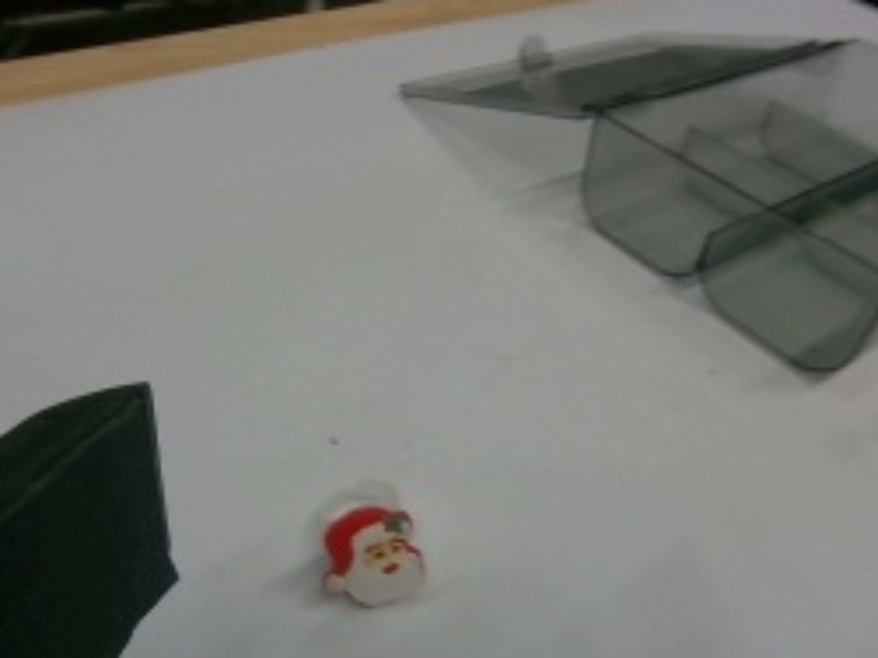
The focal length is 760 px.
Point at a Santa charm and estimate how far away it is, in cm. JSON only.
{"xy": [376, 572], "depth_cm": 17.2}
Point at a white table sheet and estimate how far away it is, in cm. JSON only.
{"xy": [271, 239], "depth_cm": 27.8}
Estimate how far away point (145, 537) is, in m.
0.081
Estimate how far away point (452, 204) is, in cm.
30.7
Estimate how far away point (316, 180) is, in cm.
31.2
